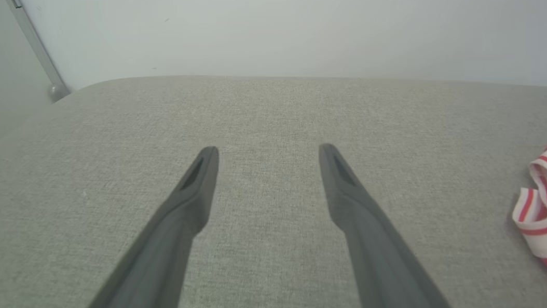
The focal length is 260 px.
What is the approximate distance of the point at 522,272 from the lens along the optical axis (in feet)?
0.489

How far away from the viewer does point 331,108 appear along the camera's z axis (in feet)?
0.971

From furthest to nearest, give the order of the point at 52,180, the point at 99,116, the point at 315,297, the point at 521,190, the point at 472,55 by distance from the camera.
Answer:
the point at 472,55 → the point at 99,116 → the point at 52,180 → the point at 521,190 → the point at 315,297

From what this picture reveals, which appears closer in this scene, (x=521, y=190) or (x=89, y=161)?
(x=521, y=190)

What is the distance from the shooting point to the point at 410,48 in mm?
505

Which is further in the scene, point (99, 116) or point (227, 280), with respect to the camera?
point (99, 116)

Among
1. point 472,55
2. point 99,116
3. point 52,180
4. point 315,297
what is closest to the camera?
point 315,297

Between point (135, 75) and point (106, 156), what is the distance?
46.3cm

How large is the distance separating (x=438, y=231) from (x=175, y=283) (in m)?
0.173

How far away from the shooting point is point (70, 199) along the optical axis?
208 mm

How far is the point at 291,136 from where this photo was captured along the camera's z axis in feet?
0.836

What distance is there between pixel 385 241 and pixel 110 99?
0.393 meters

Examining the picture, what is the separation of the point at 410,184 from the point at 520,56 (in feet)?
1.813

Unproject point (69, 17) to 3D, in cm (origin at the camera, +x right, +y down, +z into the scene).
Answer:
(-46.2, -30.7, 54.2)

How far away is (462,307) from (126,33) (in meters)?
0.701

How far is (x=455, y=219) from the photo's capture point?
177 millimetres

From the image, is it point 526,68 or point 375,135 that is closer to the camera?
point 375,135

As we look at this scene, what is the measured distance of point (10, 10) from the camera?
508 mm

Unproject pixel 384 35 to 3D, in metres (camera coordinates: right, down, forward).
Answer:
(0.227, -0.243, 0.494)

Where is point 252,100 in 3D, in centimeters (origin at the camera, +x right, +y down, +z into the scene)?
(-2.8, -6.9, 32.3)

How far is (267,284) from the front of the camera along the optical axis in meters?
0.155

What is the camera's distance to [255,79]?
0.383m

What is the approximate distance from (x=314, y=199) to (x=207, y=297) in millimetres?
95
